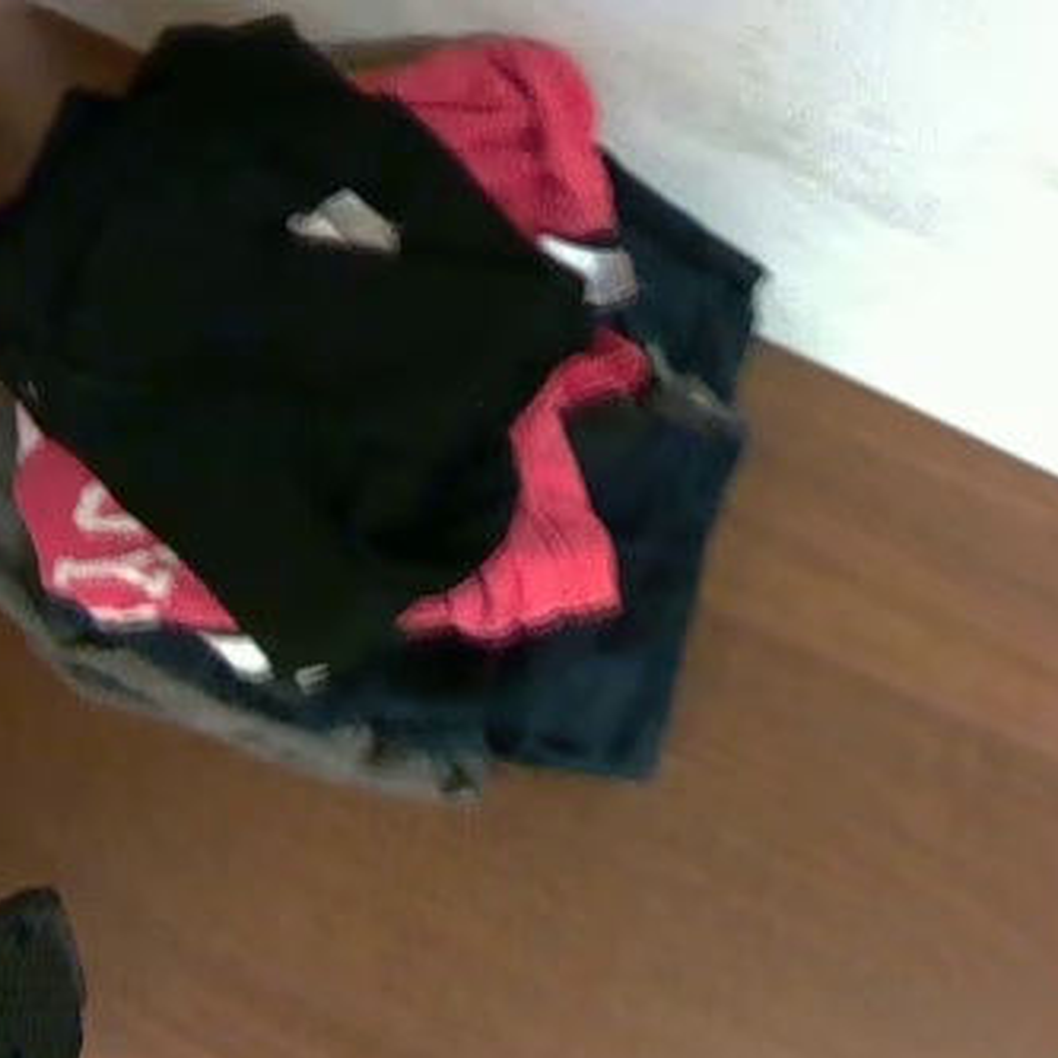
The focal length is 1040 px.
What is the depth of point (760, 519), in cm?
51.9
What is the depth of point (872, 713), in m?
0.499
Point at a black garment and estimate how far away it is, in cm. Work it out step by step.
Location: (284, 379)
Opposite edges: (65, 103), (495, 545)
Apparent size = √((495 - 65)² + (545 - 103)²) = 617 px
Real size ≈ 20.4 cm
Distance = focal length · real size / apparent size = 1040 · 20.4 / 617 = 34.4 cm
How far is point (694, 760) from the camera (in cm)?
47.8
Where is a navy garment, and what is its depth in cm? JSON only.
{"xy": [554, 700], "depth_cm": 40.6}
